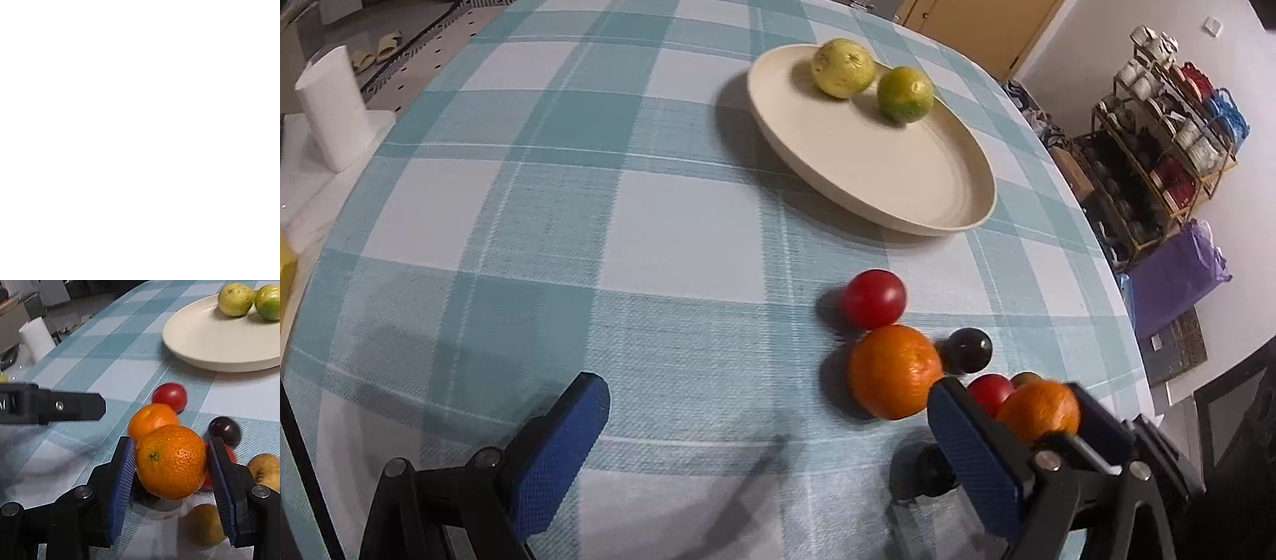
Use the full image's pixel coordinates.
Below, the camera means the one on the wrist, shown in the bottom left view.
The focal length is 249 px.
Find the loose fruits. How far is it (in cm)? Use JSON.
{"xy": [159, 408], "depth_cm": 19.0}
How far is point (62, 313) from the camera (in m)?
2.58
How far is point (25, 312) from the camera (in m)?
1.09
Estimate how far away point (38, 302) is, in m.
1.52
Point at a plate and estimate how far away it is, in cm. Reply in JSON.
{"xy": [199, 348], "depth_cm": 29.8}
